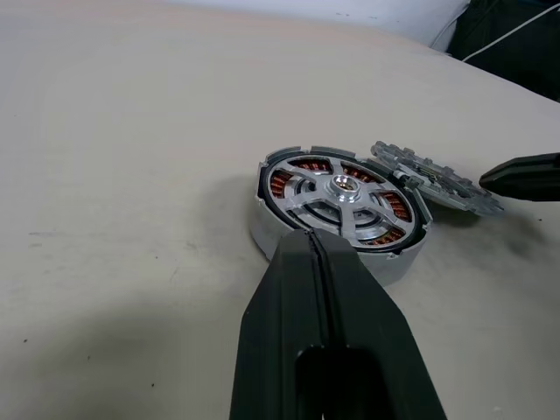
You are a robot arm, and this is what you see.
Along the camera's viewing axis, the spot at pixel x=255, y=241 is 179mm out.
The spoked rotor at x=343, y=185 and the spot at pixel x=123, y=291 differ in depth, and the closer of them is the spot at pixel x=123, y=291.
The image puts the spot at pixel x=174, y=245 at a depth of 165mm.
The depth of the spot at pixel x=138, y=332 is 128mm.
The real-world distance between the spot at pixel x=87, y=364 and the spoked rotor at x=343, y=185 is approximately 131mm.
